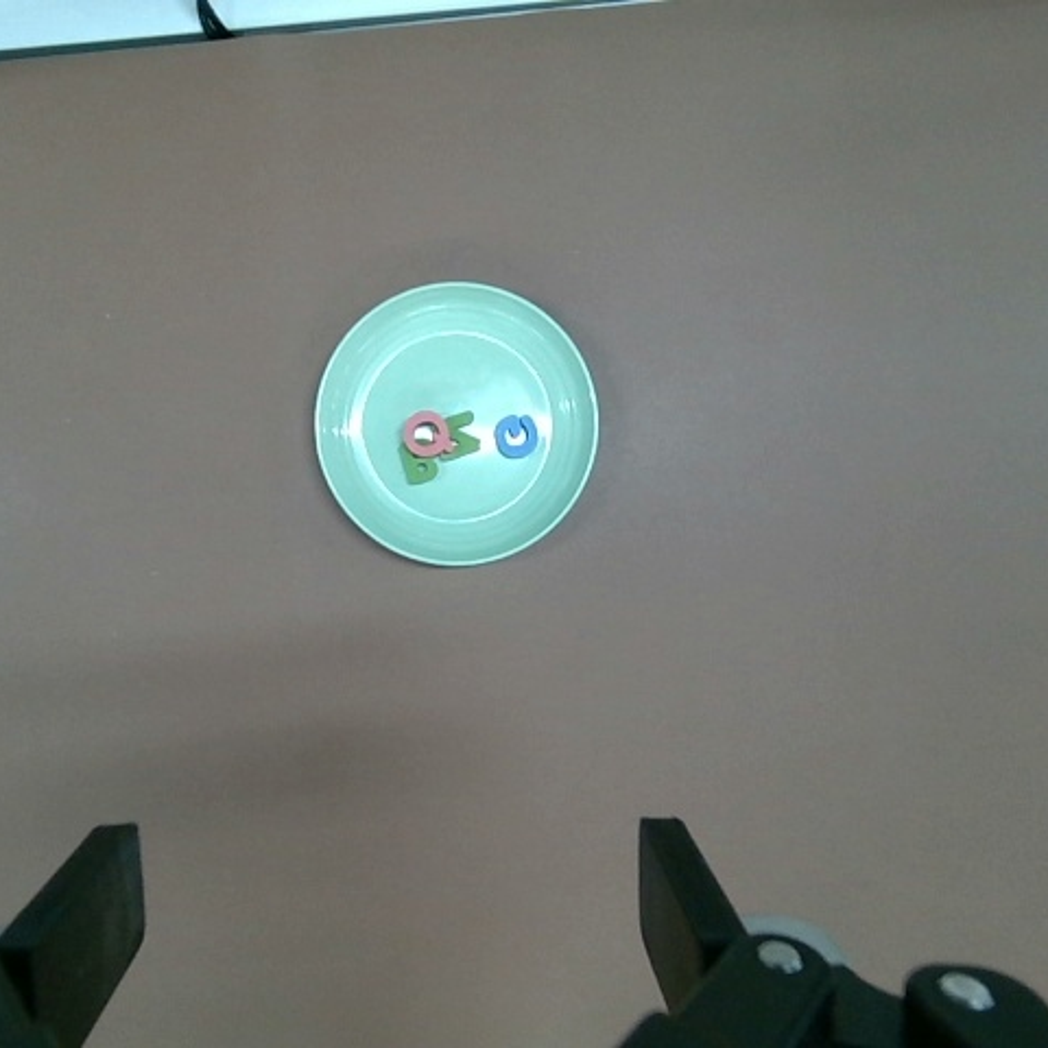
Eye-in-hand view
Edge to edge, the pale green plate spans 19.7 centimeters.
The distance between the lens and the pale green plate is 60.6 centimeters.
